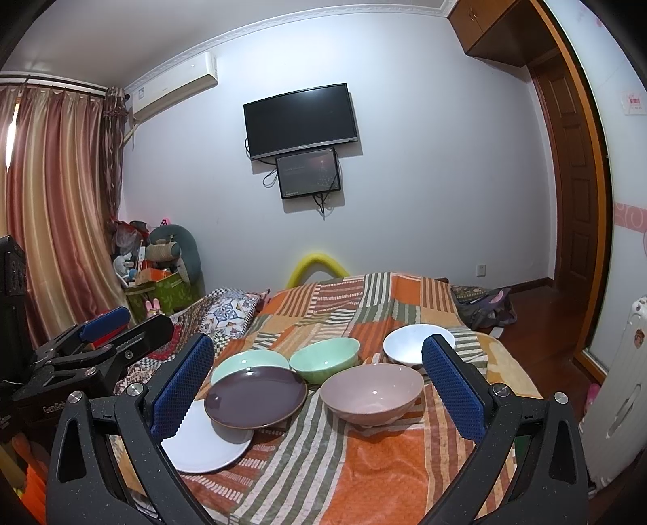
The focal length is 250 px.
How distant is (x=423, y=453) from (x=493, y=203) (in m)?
1.87

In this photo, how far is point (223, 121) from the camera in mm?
1524

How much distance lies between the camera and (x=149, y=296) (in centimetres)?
143.2

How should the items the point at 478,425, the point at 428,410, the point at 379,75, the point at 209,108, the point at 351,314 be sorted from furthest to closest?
the point at 209,108, the point at 379,75, the point at 351,314, the point at 428,410, the point at 478,425

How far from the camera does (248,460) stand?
0.28 metres

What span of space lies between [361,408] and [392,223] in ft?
4.72

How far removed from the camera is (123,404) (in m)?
0.06

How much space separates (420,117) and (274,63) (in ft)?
3.72

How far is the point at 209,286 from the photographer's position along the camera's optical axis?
187.2 centimetres

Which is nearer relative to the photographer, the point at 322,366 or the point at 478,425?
the point at 478,425

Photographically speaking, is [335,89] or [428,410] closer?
[428,410]

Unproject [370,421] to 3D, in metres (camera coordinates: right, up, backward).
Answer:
(0.070, -0.202, -0.280)

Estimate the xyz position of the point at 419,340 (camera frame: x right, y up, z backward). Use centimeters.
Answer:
(21.6, -15.3, -48.4)

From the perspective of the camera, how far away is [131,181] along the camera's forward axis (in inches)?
66.86

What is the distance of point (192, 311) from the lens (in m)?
1.02

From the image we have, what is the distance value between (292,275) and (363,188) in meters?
0.77

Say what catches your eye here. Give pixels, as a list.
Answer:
- pale green plate (247, 362)

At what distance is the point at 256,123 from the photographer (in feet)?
4.75
